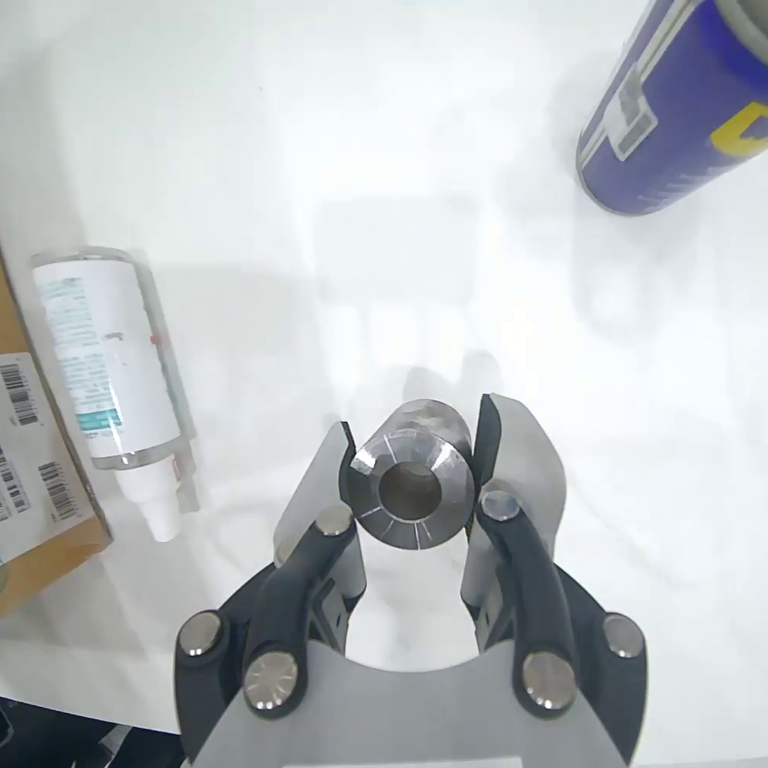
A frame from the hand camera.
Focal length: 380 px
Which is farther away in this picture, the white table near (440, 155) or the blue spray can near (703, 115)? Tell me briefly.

Probably the white table.

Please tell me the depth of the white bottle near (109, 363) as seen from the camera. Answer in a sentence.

I'd estimate 15.7 cm.

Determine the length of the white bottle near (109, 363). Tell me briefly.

14.0 cm, roughly.

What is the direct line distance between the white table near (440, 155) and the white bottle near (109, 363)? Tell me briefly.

Approximately 16.3 cm.

